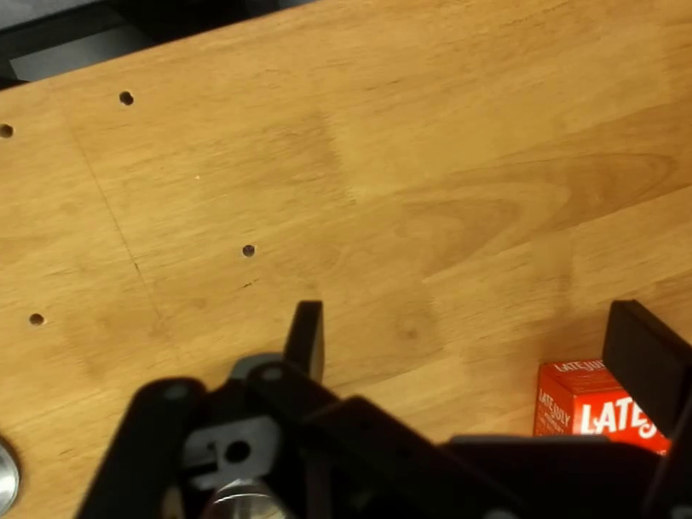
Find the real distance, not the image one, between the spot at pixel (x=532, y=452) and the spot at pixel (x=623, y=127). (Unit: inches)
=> About 16.0 in.
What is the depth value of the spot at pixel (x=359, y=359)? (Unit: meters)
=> The depth is 0.441 m.
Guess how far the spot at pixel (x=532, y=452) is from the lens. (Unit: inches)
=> About 3.6 in from the camera.
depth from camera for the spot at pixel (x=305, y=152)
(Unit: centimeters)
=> I'd say 39.2 cm.
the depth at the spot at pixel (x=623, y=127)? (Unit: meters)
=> I'd say 0.420 m.
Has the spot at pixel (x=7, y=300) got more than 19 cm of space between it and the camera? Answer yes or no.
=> yes
